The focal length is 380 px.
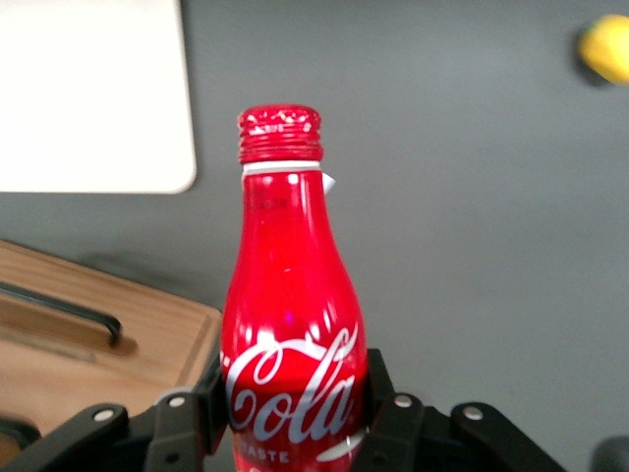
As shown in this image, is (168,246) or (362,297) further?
(362,297)

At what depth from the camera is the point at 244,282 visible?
11.8 cm

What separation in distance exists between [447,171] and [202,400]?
444 millimetres

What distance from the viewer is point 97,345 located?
1.342 ft

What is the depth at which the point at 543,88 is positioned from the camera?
45.3 centimetres

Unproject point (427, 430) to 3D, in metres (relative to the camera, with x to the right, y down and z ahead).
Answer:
(0.029, 0.051, 0.100)

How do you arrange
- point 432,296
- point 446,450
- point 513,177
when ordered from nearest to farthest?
1. point 446,450
2. point 513,177
3. point 432,296

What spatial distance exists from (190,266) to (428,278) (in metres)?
0.334

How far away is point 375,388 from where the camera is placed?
0.117 meters

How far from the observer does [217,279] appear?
0.528 meters

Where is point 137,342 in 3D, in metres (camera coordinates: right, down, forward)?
(-0.211, 0.123, 0.436)

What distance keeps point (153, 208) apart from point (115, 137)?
3.79 inches

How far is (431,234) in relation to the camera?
0.517 meters

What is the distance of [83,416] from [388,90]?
0.435 m

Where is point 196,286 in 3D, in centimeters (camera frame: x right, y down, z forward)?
(-17.2, 7.0, 53.1)

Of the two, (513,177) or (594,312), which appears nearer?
(513,177)

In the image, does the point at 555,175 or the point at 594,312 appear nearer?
the point at 555,175

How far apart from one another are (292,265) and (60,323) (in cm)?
41.0

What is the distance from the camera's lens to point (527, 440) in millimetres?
88

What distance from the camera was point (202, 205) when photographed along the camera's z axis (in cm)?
48.8

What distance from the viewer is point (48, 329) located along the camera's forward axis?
1.298 ft

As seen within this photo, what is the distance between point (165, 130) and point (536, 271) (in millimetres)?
537

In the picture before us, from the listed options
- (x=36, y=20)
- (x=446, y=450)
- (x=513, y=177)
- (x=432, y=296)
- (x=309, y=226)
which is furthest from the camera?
(x=432, y=296)
